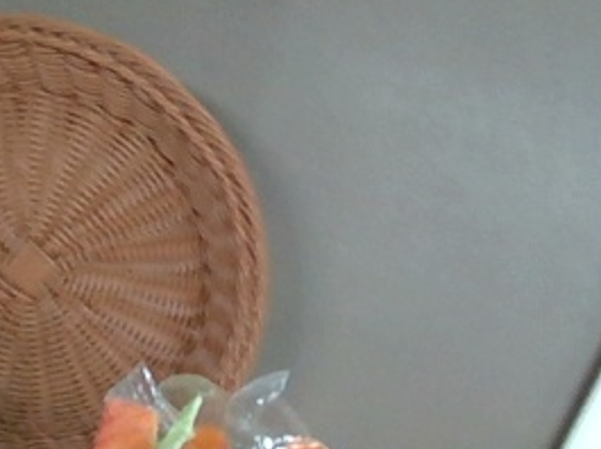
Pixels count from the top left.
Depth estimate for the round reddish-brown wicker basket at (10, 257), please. That's 21.3 inches.
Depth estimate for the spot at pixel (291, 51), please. That's 22.3 inches.
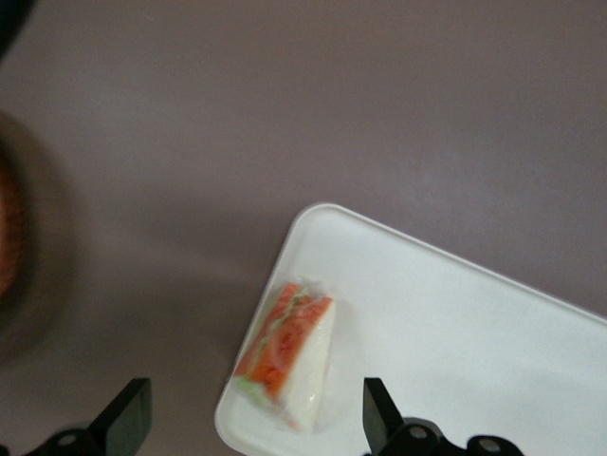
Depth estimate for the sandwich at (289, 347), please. That's 11.4 inches.
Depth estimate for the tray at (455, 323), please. That's 13.7 inches.
